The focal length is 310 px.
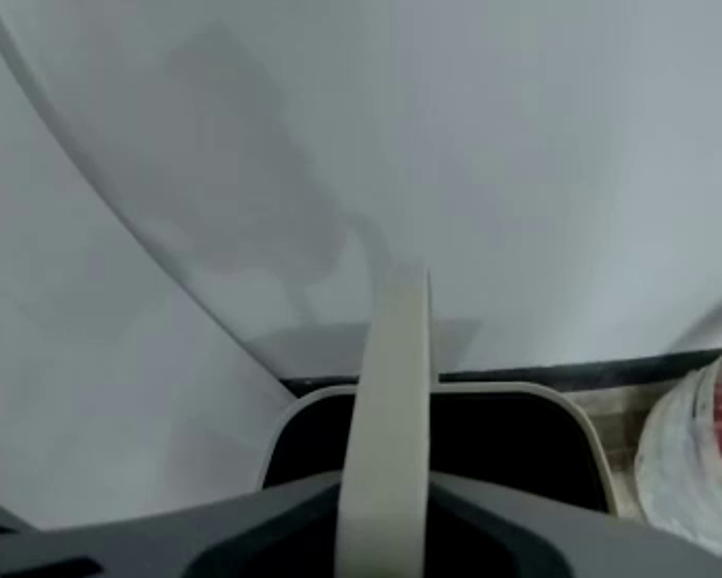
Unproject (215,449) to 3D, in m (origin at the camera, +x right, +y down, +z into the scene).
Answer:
(-0.169, 0.181, 0.318)

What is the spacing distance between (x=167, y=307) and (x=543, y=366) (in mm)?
470

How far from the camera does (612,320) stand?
302 millimetres

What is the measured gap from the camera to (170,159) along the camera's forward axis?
0.645 ft

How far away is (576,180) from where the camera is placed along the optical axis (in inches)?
7.29

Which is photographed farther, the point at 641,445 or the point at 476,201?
the point at 641,445

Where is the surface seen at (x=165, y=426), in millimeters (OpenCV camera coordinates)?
(-186, 126, 256)

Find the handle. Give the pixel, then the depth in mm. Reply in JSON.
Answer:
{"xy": [389, 453], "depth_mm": 81}

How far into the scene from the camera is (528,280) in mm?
269

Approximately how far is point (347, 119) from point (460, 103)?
0.214 ft

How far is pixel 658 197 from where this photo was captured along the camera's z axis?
179mm

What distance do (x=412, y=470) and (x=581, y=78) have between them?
208 mm

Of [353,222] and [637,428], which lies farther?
[637,428]

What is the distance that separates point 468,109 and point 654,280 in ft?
0.867

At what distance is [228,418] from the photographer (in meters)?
0.349

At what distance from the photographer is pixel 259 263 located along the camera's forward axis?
0.906ft

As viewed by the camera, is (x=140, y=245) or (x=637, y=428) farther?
(x=637, y=428)

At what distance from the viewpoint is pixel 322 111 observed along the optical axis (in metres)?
0.172
